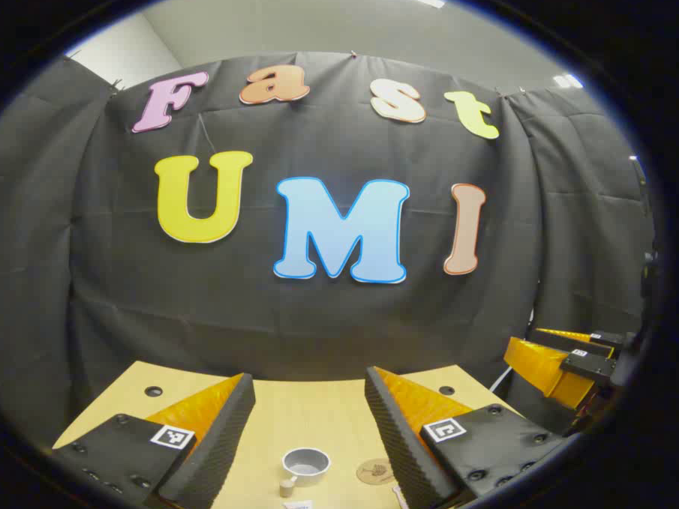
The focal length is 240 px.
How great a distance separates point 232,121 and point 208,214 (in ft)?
1.312

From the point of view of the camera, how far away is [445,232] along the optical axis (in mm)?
790

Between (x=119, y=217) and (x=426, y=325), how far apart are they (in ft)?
4.110

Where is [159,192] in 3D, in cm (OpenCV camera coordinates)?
(-61.9, -26.1, 63.2)

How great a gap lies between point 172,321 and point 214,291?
0.217m

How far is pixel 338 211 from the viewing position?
726 mm

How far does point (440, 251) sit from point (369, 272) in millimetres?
281

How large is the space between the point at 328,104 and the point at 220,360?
1.112m

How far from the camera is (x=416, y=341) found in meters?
0.786

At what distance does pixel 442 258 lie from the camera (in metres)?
0.793

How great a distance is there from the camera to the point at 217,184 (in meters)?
0.672

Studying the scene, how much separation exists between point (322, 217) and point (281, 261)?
7.83 inches

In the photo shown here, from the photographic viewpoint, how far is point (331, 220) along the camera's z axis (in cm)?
73.0

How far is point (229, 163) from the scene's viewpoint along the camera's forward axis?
0.669m

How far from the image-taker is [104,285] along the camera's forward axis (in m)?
0.579

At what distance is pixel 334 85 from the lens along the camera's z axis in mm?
713

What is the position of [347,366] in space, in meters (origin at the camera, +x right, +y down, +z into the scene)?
(0.041, 0.441, 0.742)

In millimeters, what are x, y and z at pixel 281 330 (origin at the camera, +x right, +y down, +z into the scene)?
(-181, 281, 712)
